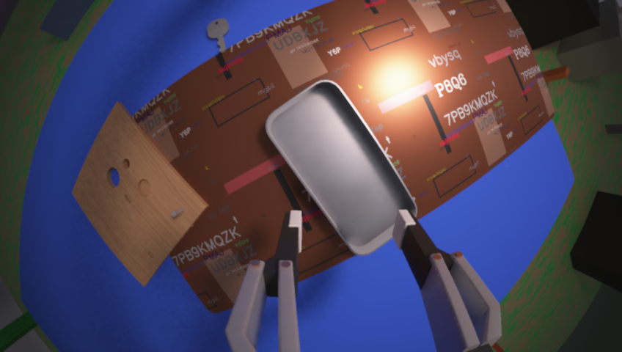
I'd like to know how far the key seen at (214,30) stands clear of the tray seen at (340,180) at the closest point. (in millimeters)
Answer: 89 mm
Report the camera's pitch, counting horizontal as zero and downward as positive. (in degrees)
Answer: 84 deg
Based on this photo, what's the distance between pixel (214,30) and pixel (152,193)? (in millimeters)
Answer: 187 mm
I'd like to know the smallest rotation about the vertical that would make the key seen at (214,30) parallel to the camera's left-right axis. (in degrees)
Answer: 74 deg
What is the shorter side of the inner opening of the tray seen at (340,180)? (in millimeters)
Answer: 73 mm
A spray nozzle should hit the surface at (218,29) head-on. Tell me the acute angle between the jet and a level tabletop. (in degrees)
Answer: 90 deg
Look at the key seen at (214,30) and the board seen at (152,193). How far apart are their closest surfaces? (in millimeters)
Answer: 121 mm
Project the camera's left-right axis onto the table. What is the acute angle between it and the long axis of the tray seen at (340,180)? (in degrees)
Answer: 55 deg
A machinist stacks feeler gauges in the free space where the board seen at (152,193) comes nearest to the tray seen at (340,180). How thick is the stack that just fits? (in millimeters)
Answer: 93 mm
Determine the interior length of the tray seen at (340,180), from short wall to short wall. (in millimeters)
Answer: 156 mm
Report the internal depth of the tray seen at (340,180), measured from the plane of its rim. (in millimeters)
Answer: 20 mm
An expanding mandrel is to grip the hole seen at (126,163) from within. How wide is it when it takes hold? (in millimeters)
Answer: 12 mm
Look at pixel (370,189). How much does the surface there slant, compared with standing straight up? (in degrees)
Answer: 90 deg
